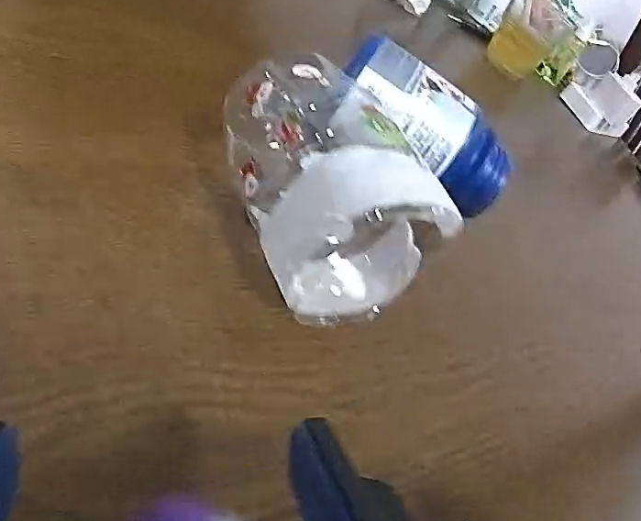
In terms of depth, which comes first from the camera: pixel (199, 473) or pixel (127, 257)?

pixel (199, 473)

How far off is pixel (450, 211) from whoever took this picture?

19.7 centimeters

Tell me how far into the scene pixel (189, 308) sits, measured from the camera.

18.4 centimeters

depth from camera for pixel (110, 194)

19.7 centimeters

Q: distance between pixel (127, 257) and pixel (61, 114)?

7.7 centimeters

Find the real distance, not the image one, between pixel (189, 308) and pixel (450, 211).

9.7 centimeters

